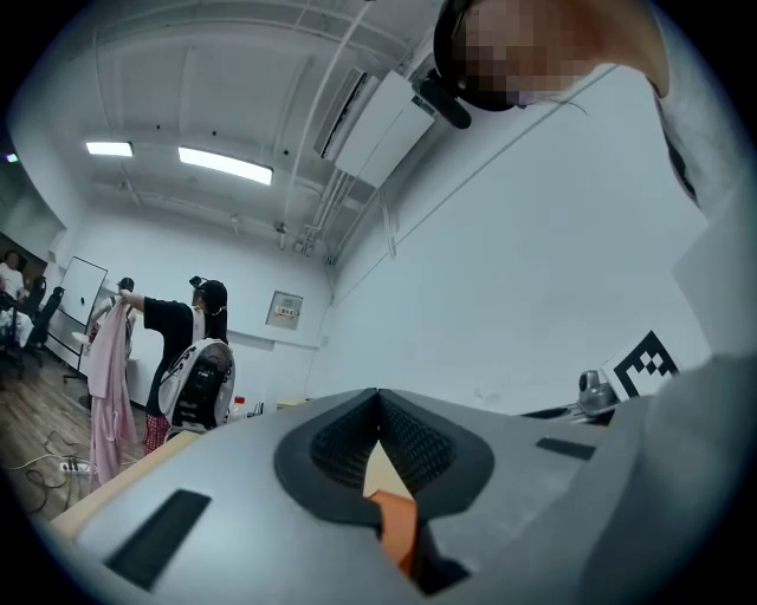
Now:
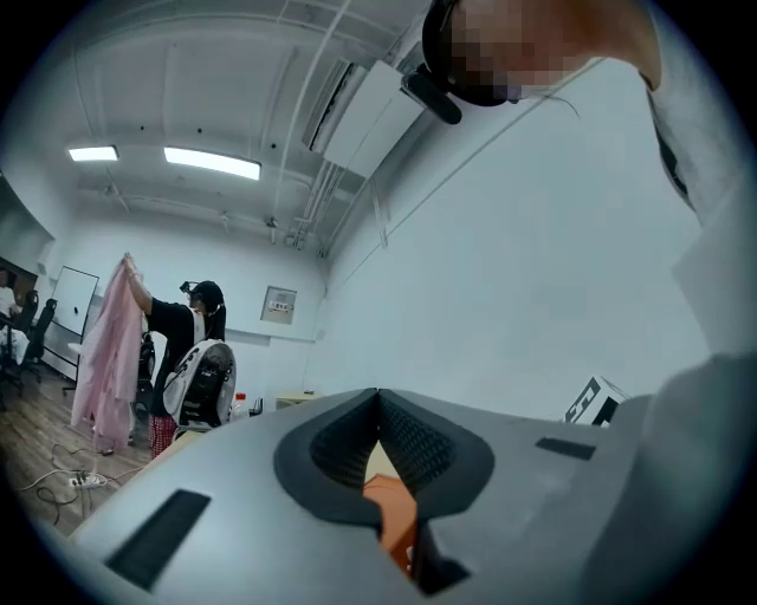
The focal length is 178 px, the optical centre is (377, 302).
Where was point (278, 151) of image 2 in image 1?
[290, 158]
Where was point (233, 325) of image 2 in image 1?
[238, 328]
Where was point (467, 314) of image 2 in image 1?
[476, 326]
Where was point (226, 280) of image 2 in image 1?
[232, 282]
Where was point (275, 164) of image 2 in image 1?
[286, 170]
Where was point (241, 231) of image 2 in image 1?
[251, 235]
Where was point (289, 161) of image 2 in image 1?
[300, 168]
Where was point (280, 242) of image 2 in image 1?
[289, 248]
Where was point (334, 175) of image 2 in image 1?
[344, 183]
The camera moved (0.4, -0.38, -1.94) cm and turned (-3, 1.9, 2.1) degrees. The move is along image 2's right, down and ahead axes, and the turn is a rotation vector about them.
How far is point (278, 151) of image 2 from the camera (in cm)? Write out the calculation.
Match in image 1: (290, 158)
Lens distortion: too large to triangulate
Depth ≈ 160.0 cm
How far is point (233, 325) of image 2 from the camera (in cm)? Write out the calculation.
Match in image 1: (238, 328)
Lens distortion: too large to triangulate
Depth ≈ 206.6 cm
